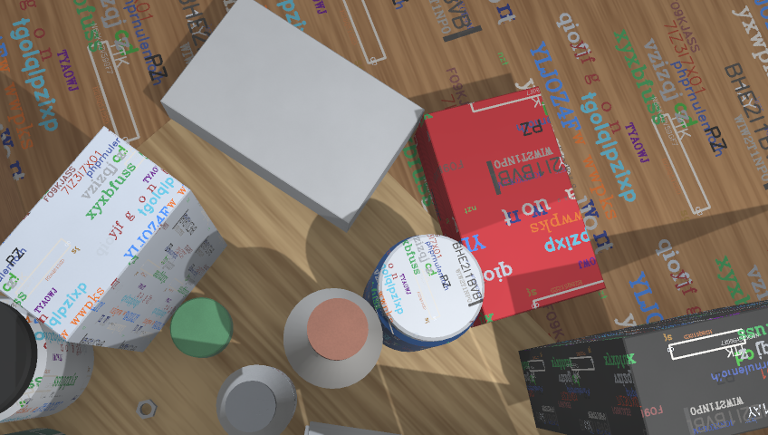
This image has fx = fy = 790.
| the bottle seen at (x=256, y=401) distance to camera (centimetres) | 47.2 |
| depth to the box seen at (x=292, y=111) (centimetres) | 60.1 |
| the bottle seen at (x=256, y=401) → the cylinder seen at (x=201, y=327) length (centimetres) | 12.8 |
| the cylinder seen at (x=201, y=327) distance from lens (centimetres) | 58.3 |
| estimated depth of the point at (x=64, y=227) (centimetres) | 42.3 |
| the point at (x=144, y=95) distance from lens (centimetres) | 63.7 |
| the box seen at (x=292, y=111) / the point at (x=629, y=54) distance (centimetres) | 29.9 |
